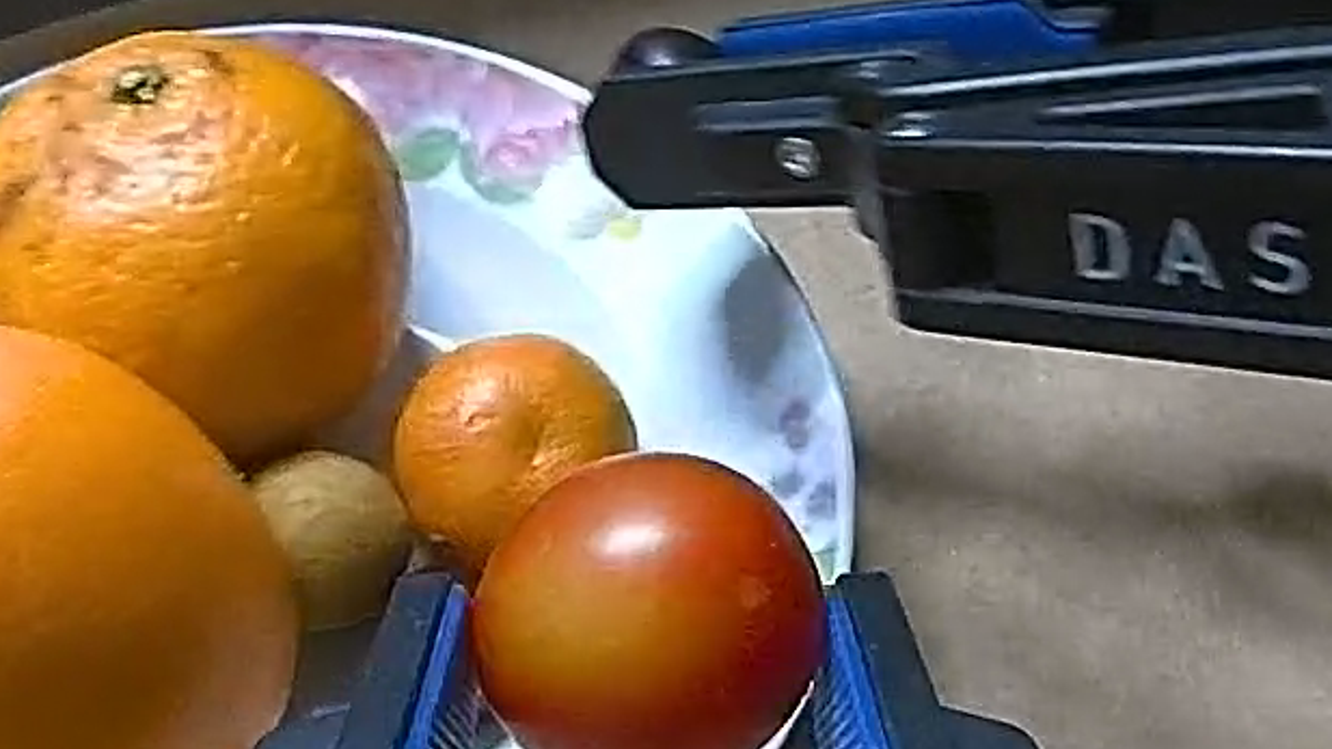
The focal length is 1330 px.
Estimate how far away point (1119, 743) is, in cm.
19.1
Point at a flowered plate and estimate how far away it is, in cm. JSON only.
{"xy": [676, 303], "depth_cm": 21.9}
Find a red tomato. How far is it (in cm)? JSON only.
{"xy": [653, 614], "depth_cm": 10.5}
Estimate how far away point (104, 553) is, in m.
0.127
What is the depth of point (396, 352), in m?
0.221
